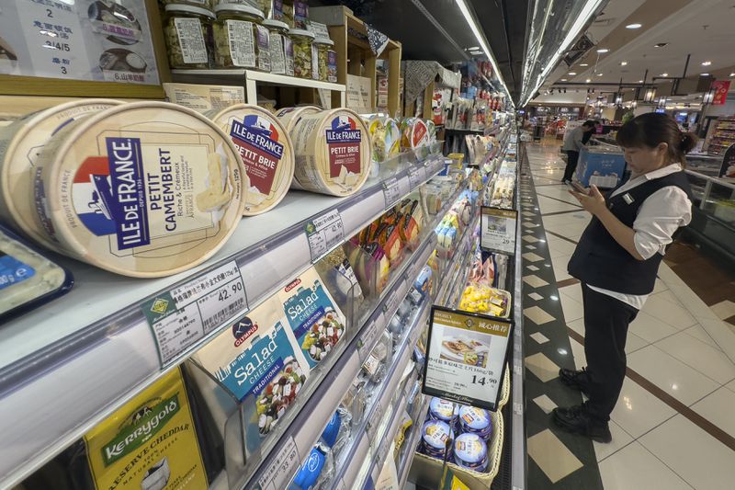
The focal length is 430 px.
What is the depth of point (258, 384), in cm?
32.2
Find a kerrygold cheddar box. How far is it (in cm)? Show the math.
Pixel: (148, 442)
Edges: (96, 485), (190, 409)
Apparent span = sqrt((190 - 96)**2 + (485 - 409)**2) = 121 px
Actual span ~ 7.4 cm
Distance = focal length * actual span / apparent span = 430 * 7.4 / 121 = 26.3 cm
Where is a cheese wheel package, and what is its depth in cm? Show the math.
Pixel: (140, 188)
Edges: (29, 198), (243, 187)
Apparent span = sqrt((243 - 29)**2 + (198 - 187)**2) = 214 px
Actual span ~ 10.6 cm
Distance = focal length * actual span / apparent span = 430 * 10.6 / 214 = 21.3 cm
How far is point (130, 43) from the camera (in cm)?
38.4
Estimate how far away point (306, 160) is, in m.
0.347
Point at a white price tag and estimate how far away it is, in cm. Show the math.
Pixel: (195, 309)
Edges: (154, 337), (242, 277)
Apparent span = sqrt((242 - 154)**2 + (337 - 277)**2) = 107 px
Actual span ~ 5.3 cm
Distance = focal length * actual span / apparent span = 430 * 5.3 / 107 = 21.3 cm
